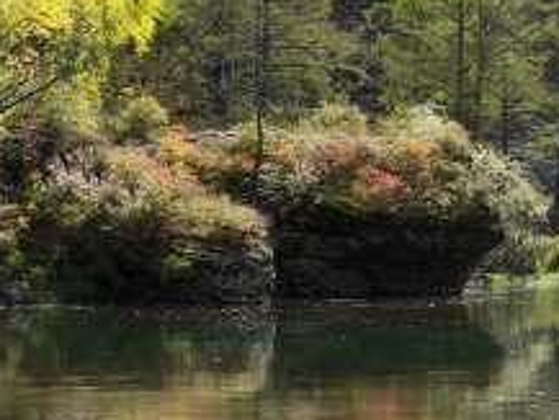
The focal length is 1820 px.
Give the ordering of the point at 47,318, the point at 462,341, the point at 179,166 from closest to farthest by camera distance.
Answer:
the point at 462,341, the point at 47,318, the point at 179,166

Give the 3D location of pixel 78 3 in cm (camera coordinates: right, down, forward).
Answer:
(-405, -417, 3738)

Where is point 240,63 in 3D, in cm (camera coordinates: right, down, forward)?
(-162, -624, 7792)

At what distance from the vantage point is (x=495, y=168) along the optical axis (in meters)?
55.7

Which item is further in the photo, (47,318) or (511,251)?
(511,251)

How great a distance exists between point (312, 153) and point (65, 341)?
20.8 metres

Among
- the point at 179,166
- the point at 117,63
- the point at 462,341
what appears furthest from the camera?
the point at 117,63

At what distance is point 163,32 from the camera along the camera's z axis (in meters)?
78.8

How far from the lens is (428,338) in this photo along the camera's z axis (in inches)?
1391

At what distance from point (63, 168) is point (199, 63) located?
90.2ft

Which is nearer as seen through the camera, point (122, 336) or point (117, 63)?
point (122, 336)

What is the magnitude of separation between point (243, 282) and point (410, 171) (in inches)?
289

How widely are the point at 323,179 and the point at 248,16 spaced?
891 inches

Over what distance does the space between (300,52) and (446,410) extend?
56733 mm

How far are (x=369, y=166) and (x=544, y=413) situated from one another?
3294cm

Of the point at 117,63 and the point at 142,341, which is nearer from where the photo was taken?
the point at 142,341

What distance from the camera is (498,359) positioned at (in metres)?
29.9

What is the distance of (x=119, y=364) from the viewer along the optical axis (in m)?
29.1

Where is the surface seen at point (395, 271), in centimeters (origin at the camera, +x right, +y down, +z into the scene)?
(341, 182, 5348)

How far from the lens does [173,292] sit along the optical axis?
4936 centimetres

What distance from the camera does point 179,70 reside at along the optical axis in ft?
253

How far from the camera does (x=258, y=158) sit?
54.2 m

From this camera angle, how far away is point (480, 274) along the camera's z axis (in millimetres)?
67976
